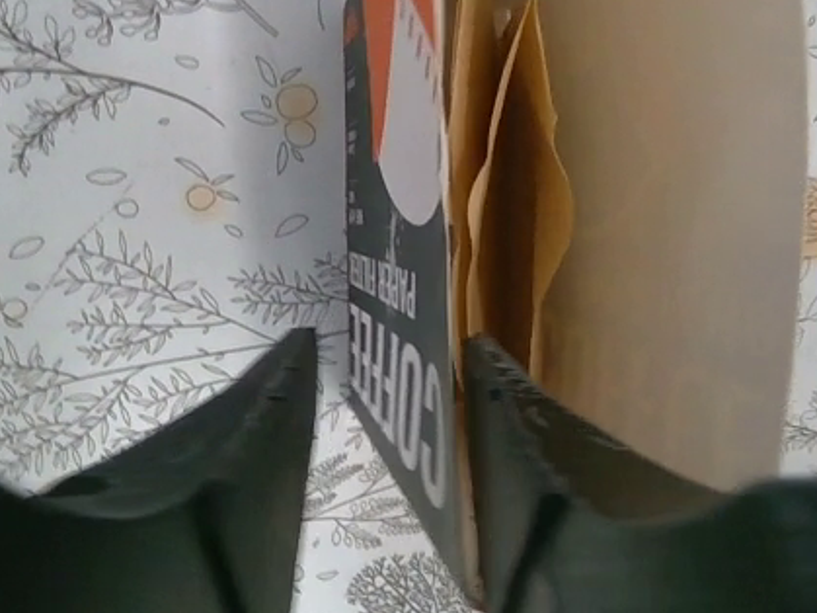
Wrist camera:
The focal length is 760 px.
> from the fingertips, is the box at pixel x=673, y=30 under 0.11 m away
Yes
